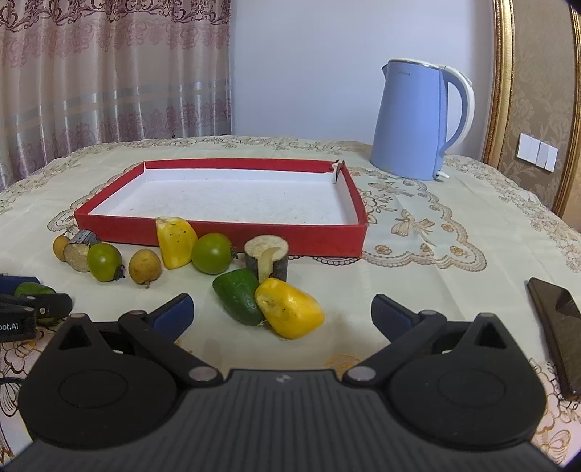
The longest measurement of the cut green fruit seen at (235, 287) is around 4.1 cm.
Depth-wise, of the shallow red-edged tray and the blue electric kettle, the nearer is the shallow red-edged tray.
